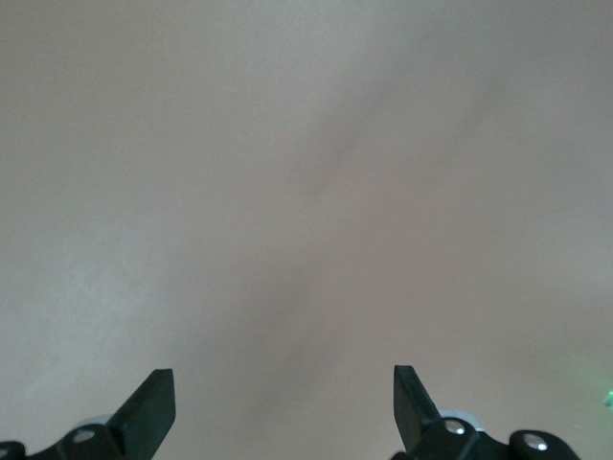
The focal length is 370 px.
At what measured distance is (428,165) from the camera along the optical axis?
333 mm

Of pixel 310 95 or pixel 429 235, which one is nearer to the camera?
pixel 310 95

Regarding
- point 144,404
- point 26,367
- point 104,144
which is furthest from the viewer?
point 26,367

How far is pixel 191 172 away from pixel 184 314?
0.128 meters

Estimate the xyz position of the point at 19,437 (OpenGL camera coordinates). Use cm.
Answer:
(-26.6, -18.7, -34.0)

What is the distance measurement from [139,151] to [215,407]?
0.249 metres

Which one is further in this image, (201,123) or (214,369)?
(214,369)

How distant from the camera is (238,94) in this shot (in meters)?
0.296

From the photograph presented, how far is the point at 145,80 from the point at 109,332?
21.6 centimetres

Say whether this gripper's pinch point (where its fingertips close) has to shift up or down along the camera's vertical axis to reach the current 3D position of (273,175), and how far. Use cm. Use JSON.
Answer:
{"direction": "up", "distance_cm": 11.2}

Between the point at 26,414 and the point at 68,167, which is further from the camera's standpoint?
the point at 26,414

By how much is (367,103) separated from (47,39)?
0.245 meters

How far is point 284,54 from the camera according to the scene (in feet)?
0.961

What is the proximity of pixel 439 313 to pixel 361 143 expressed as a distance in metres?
0.188

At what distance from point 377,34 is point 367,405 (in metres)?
0.353

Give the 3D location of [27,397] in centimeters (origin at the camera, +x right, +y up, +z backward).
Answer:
(-25.4, -14.7, -33.2)

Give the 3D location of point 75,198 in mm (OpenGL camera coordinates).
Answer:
(-189, 29, -297)

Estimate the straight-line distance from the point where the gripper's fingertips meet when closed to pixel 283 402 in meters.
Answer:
0.234

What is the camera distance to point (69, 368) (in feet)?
1.087

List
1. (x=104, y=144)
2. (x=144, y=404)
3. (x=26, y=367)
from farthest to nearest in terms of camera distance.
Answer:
(x=26, y=367) > (x=104, y=144) > (x=144, y=404)

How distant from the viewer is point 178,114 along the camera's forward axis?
0.962ft

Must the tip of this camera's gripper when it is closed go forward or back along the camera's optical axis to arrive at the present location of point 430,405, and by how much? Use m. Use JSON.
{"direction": "back", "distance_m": 0.047}

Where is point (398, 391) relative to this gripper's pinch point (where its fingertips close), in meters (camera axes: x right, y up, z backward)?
(0.044, 0.003, 0.025)

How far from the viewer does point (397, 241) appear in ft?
1.139

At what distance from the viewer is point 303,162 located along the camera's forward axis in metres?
0.316

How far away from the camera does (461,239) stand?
0.356 m

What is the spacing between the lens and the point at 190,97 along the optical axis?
0.291 m
